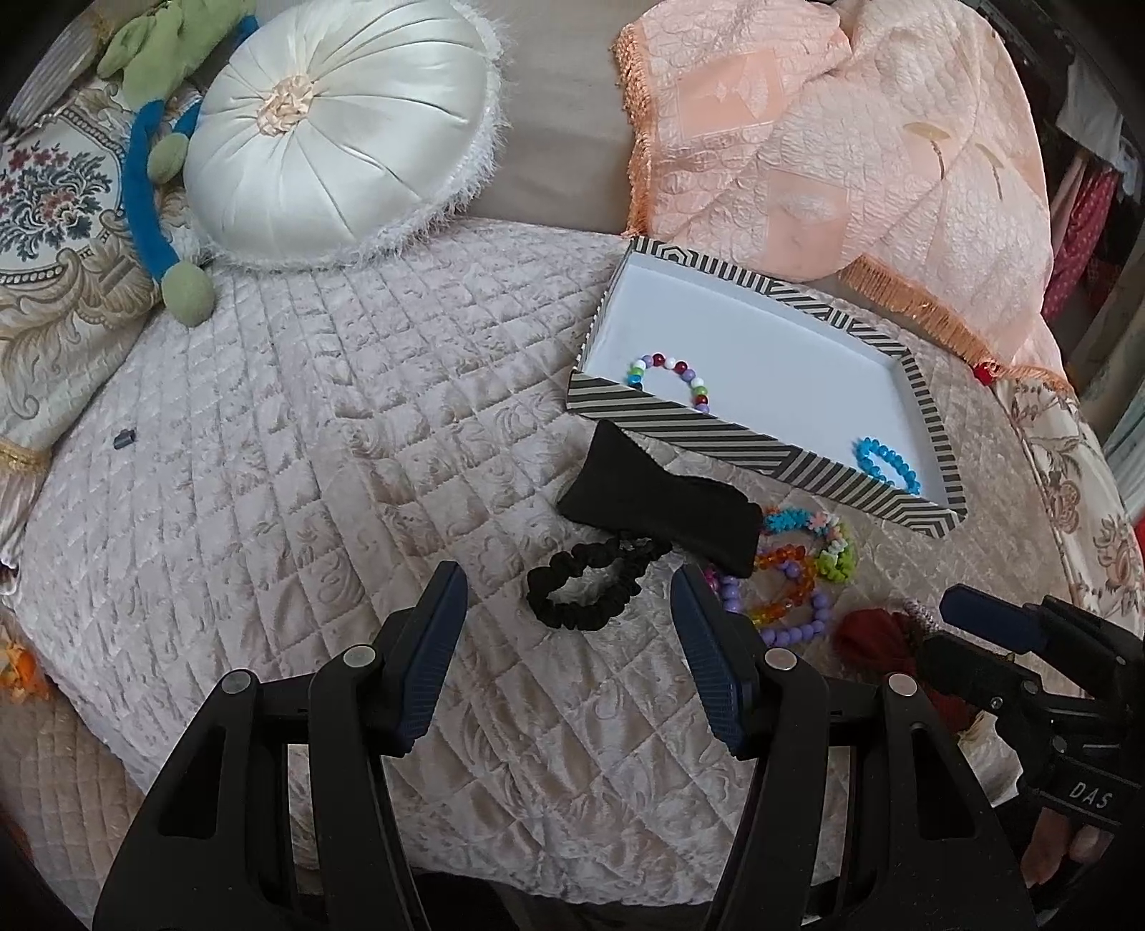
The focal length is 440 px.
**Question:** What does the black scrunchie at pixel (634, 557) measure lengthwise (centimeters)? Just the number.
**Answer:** 6.9

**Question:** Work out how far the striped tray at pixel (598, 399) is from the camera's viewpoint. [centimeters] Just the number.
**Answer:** 27.4

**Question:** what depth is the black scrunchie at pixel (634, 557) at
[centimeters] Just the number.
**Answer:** 21.3

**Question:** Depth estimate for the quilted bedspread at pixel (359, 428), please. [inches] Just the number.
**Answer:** 10.2

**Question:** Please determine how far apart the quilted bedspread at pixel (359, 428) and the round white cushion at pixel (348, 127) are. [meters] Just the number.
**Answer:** 0.305

